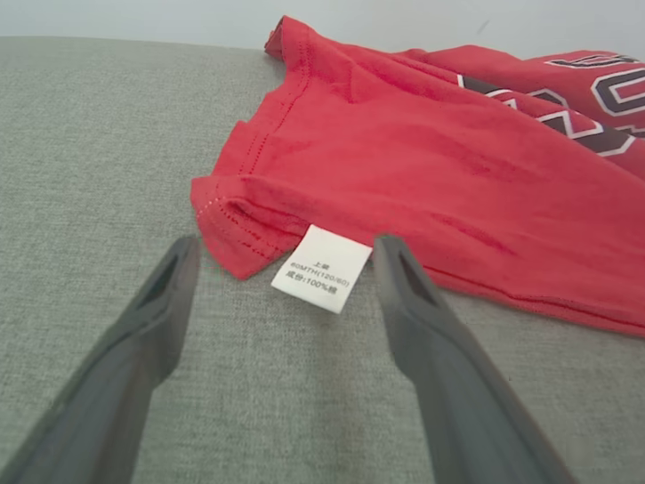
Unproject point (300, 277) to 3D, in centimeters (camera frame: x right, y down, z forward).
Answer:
(-0.8, 1.3, 15.5)

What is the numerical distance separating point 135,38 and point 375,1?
29.1cm

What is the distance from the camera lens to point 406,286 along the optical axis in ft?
0.299

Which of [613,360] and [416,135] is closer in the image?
[613,360]

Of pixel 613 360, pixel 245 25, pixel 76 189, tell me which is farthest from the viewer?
pixel 245 25

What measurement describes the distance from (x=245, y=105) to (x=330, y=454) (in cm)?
21.1

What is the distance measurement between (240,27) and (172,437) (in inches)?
19.62

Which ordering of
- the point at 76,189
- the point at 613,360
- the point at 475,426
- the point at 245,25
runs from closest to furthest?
1. the point at 475,426
2. the point at 613,360
3. the point at 76,189
4. the point at 245,25

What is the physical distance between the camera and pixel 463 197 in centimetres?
20.7

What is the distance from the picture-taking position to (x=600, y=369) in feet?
0.542

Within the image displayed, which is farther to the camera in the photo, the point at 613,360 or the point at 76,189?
the point at 76,189

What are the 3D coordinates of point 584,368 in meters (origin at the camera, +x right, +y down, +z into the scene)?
(0.095, 0.046, 0.165)

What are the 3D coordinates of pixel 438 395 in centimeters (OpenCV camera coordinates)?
(1.9, 2.6, 7.4)

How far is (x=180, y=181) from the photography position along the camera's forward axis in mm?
205

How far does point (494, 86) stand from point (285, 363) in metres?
0.221

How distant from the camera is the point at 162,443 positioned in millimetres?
126

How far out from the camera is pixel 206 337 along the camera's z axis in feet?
0.496

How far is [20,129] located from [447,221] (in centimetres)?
23.4

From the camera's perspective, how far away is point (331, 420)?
5.45 inches

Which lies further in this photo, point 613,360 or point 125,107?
point 125,107

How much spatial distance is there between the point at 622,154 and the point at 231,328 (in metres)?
0.220

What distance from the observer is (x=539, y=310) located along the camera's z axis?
0.572 ft

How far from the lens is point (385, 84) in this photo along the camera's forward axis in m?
0.281
